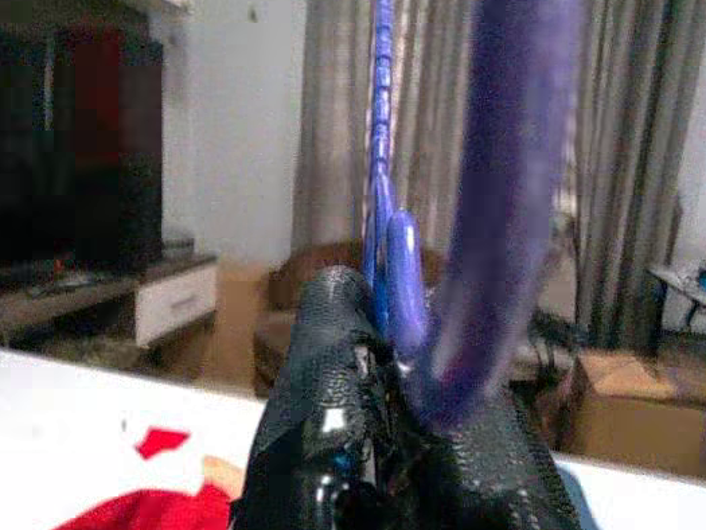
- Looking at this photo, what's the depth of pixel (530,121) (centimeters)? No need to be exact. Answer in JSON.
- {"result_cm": 7}
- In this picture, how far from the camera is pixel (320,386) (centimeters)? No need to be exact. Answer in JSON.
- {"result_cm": 7}
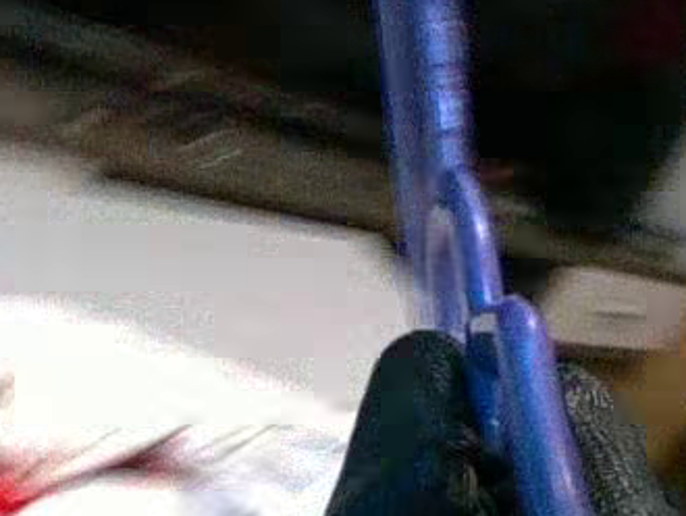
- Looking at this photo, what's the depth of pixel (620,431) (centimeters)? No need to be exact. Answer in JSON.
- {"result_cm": 7}
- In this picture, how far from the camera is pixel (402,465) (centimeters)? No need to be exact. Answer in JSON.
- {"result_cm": 7}
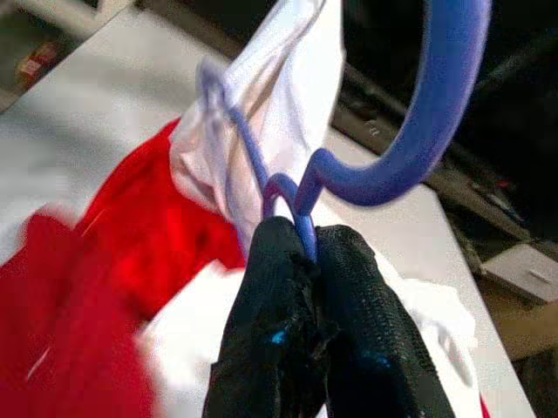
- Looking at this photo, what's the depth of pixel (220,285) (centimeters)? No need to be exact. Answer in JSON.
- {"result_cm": 26}
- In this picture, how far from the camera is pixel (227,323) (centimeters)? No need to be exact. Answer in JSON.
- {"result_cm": 7}
